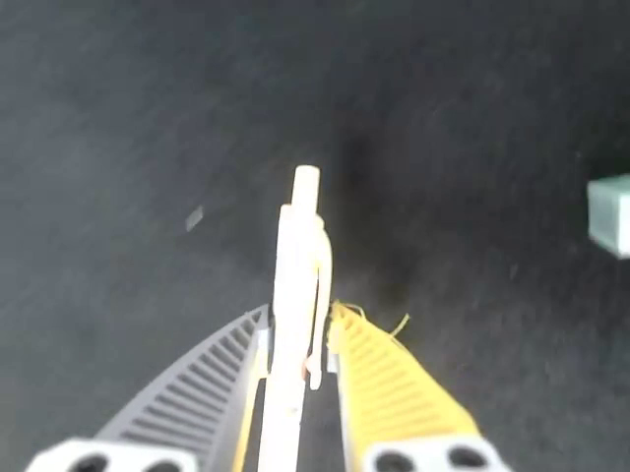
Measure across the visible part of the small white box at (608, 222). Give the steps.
Real size ≈ 1.9 cm
Edge pixels: (608, 178), (608, 250)
Size in pixels = 250 − 178 = 72 px
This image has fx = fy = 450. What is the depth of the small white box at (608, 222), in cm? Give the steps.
Distance = focal length × real size ÷ size in pixels = 450 × 1.9 ÷ 72 = 11.9 cm
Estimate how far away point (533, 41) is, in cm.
11.0
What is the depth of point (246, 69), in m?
0.121
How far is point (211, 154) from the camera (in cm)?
13.2
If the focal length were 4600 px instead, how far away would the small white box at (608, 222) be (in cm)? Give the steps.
Distance = focal length × real size ÷ size in pixels = 4600 × 1.9 ÷ 72 = 121.4 cm
